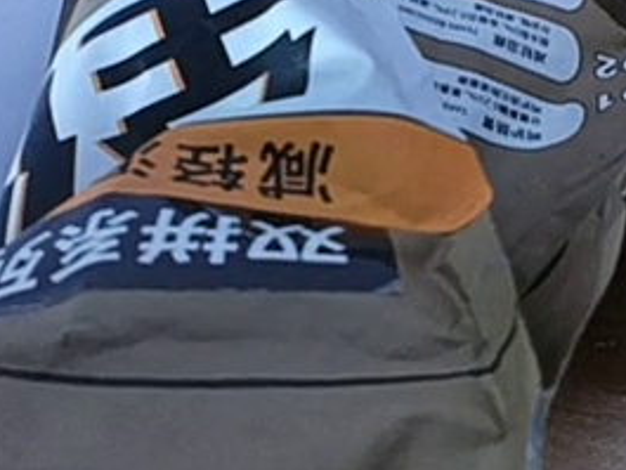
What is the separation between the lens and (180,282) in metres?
0.081

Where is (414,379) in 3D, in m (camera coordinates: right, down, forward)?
(0.010, 0.014, 0.077)

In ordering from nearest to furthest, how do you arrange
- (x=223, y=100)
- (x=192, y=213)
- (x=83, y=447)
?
(x=83, y=447) → (x=192, y=213) → (x=223, y=100)

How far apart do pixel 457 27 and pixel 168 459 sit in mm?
106

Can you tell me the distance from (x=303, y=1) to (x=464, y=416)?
0.079 metres

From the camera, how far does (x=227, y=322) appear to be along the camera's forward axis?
0.079 meters

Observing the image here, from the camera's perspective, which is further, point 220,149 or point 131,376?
point 220,149

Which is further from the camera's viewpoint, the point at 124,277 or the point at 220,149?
the point at 220,149

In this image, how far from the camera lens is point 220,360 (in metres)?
0.076

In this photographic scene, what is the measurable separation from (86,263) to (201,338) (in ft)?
0.053

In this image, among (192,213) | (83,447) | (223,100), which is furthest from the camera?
(223,100)

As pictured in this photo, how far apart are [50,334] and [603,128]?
0.392ft

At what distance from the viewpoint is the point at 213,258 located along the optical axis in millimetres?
85

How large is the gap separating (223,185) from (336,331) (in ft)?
0.084

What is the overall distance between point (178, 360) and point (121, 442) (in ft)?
0.034

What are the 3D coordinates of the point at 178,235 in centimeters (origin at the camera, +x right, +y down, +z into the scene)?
(-1.5, 0.0, 8.7)

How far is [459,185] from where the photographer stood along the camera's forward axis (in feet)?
0.327

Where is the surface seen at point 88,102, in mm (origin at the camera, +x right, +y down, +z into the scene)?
(-38, -22, 132)

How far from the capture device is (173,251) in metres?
0.085

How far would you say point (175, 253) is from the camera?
0.278 ft

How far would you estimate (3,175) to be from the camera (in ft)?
2.129

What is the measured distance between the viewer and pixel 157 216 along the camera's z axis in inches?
3.53
